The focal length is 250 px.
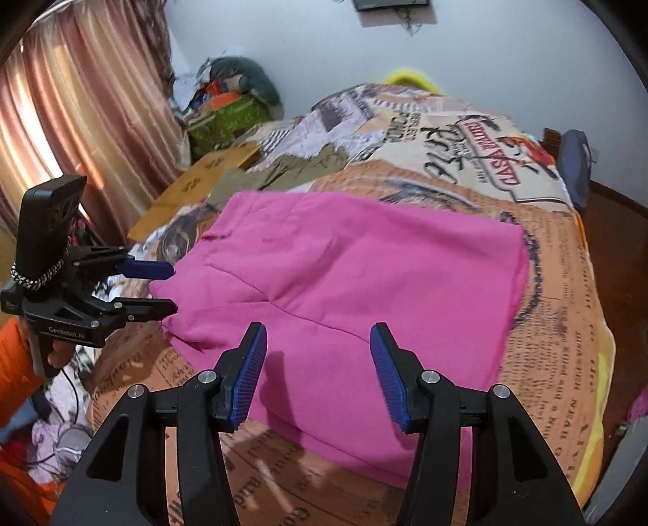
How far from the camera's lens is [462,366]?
0.480 feet

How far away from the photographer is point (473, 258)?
203 mm

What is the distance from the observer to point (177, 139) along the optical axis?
143.8cm

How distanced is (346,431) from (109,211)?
1.773 meters

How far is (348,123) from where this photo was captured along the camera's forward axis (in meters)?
0.575

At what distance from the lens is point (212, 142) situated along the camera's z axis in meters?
1.464

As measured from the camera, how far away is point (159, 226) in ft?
2.142

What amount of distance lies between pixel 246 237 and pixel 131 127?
5.875 feet

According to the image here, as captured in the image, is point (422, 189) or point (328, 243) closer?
point (328, 243)

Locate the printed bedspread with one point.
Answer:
(559,284)

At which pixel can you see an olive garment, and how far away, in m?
(290, 166), 0.537 m

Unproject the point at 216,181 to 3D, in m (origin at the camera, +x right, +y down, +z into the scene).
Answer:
(-0.322, -0.280, 0.719)

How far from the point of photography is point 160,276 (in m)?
0.214

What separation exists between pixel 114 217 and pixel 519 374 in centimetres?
186.9

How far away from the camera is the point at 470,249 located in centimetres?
20.5

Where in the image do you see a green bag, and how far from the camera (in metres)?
(226, 117), 1.308 metres

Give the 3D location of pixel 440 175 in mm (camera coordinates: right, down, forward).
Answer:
(191, -144, 335)

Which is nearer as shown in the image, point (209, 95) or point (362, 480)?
point (362, 480)

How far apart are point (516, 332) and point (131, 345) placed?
363 millimetres

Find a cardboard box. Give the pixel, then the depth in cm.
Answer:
(202, 178), 77.1 cm

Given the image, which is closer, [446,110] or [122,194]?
[446,110]
